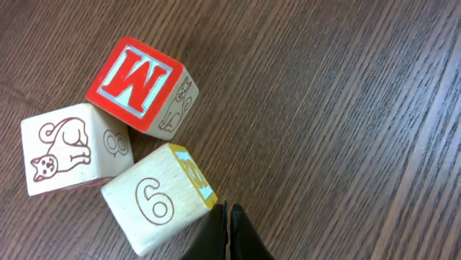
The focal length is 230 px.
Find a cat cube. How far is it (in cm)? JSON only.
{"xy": [68, 147], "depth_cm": 8.8}
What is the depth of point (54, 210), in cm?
11.7
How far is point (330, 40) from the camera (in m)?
0.12
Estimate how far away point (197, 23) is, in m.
0.12
